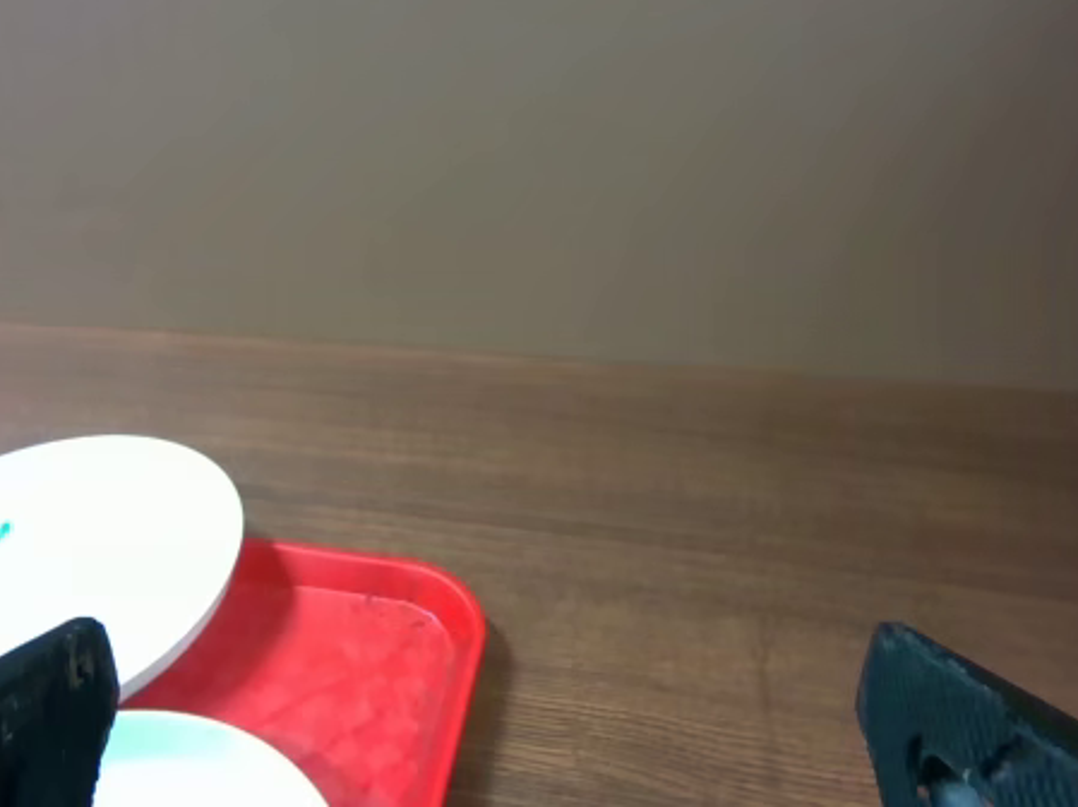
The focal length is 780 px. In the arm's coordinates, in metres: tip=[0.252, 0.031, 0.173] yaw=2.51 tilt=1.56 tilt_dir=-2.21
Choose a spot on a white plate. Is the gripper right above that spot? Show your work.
White plate: at (13, 572)
Where the gripper would land: below the image
Error right in the image ≈ -0.225 m
Error up in the image ≈ 0.222 m
Image right, in the arm's axes = (cos(yaw), sin(yaw)) = (cos(2.51), sin(2.51)) = (-0.807, 0.590)
Image up, in the arm's axes = (-sin(yaw), cos(yaw)) = (-0.590, -0.807)
Move = error right · image right + error up · image up = -0.225 · (-0.807, 0.590) + 0.222 · (-0.590, -0.807) = (0.051, -0.312) m
Goal = tip + move = (0.252, 0.031) + (0.051, -0.312) = (0.303, -0.281) m
Length of the move = √(0.051² + (-0.312)²) = 0.316 m
Lined up (within 0.02 m)? 0.316 ≥ 0.02, so no
